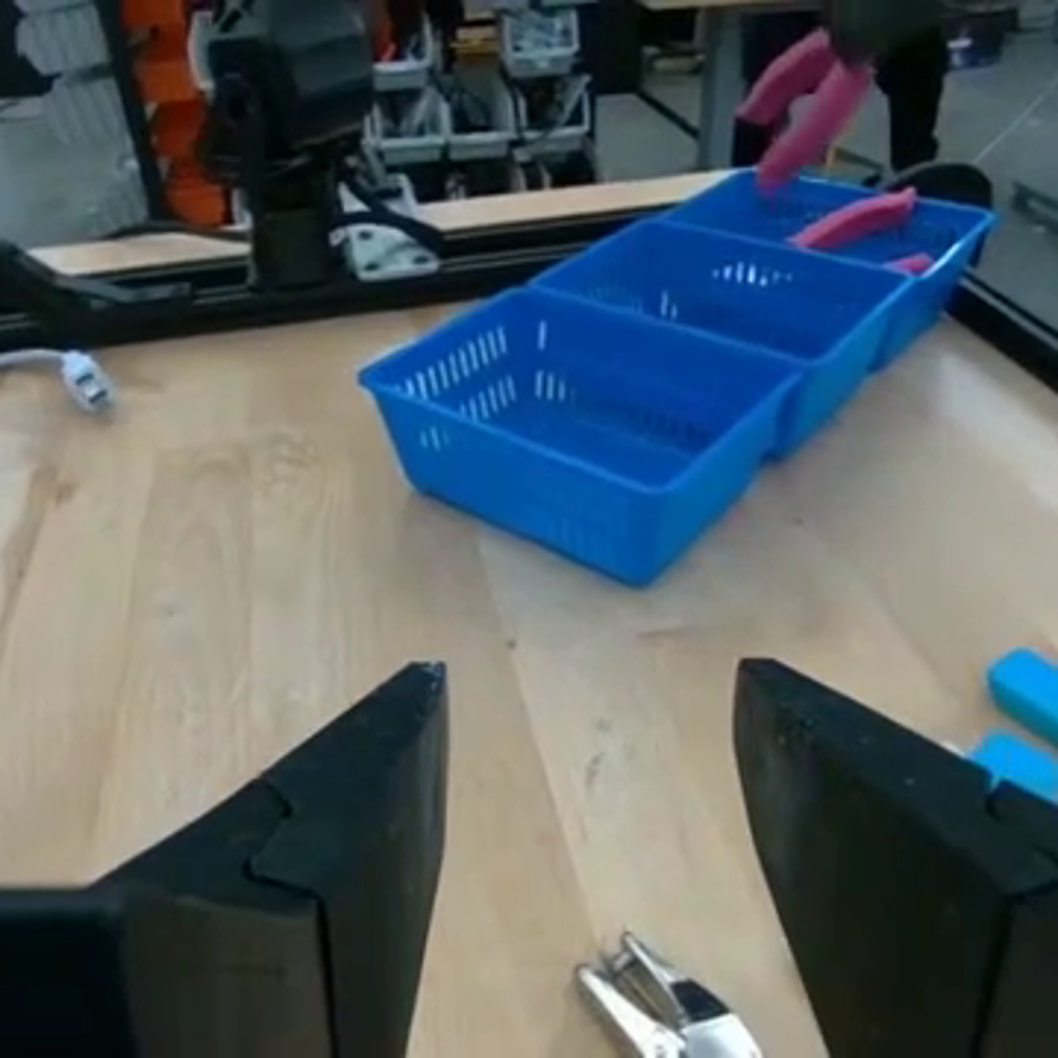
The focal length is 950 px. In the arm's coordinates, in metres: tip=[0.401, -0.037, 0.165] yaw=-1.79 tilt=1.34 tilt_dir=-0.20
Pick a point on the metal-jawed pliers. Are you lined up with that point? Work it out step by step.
Metal-jawed pliers: at (633, 1012)
Where the gripper would land if lowered vertically: below the picture
Error right in the picture ~ 0.011 m
Error up in the picture ~ 0.048 m
Picture right, in the arm's axes = (cos(yaw), sin(yaw)) = (cos(-1.79), sin(-1.79)) = (-0.217, -0.976)
Picture up, in the arm's axes = (-sin(yaw), cos(yaw)) = (0.976, -0.217)
Move = error right * picture right + error up * picture up = 0.011 * (-0.217, -0.976) + 0.048 * (0.976, -0.217) = (0.044, -0.021) m
Target = tip + move = (0.401, -0.037) + (0.044, -0.021) = (0.445, -0.058) m
Distance to move = sqrt(0.044**2 + (-0.021)**2) = 0.049 m
Lined up (within 0.02 m)? 0.049 >= 0.02, so no
